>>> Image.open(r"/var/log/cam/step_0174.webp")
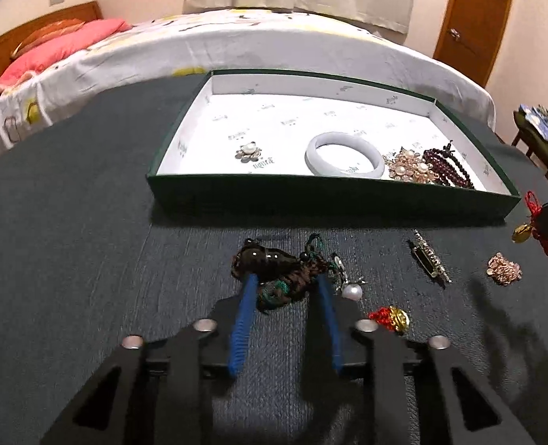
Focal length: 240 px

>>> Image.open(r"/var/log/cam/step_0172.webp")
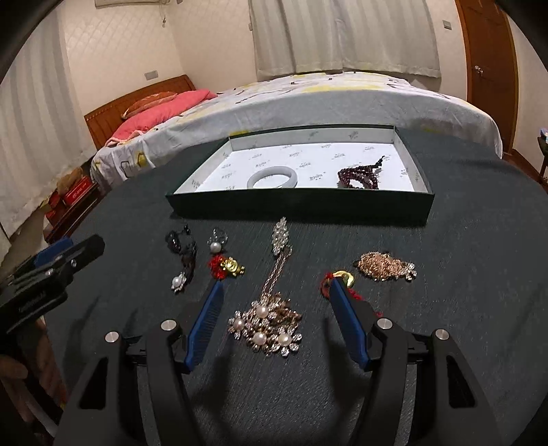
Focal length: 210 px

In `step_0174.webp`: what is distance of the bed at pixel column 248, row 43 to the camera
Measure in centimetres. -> That's 39.9 centimetres.
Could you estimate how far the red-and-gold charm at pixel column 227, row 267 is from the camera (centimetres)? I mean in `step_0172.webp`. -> 18.3 centimetres, roughly.
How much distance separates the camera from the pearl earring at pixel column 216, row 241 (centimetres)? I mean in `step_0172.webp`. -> About 20.4 centimetres.
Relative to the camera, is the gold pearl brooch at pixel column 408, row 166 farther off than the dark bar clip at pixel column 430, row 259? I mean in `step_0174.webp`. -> Yes.
